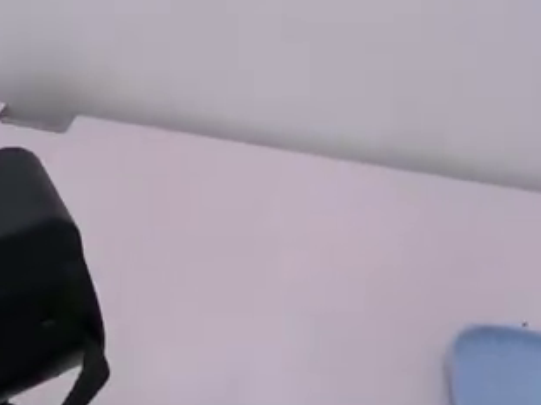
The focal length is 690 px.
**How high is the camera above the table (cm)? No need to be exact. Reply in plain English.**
The lens's height over the table is 36 cm.

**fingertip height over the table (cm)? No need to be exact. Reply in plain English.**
The tool tip's height over the table is 28 cm.

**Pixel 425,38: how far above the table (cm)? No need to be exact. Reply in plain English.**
Relative to the table, the height of pixel 425,38 is 12 cm.

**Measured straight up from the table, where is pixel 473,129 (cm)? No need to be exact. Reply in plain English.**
Relative to the table, the height of pixel 473,129 is 4 cm.

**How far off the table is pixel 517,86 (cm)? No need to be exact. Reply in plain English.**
Relative to the table, the height of pixel 517,86 is 9 cm.

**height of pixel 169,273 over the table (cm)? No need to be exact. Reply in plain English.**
Measured up from the table, pixel 169,273 is at 0 cm.

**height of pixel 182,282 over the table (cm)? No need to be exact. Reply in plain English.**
Relative to the table, the height of pixel 182,282 is 0 cm.

